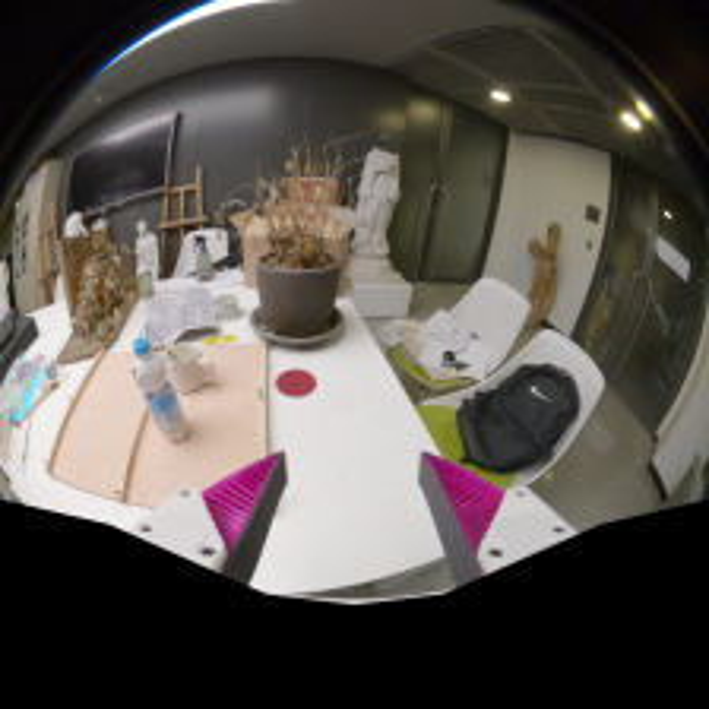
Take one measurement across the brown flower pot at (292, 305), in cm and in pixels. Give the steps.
True size: about 19.0 cm
Edges: (259, 296), (332, 299)
Size in the image = sqrt((332 - 259)^2 + (299 - 296)^2) = 73 px
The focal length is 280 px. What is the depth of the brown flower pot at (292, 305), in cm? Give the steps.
Distance from the camera = focal length * true size / size in the image = 280 * 19.0 / 73 = 72.9 cm
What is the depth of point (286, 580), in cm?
26.5
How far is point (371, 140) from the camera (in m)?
2.269
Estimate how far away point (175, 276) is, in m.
1.746
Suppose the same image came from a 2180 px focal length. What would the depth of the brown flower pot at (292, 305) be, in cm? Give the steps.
Distance from the camera = focal length * true size / size in the image = 2180 * 19.0 / 73 = 567.4 cm
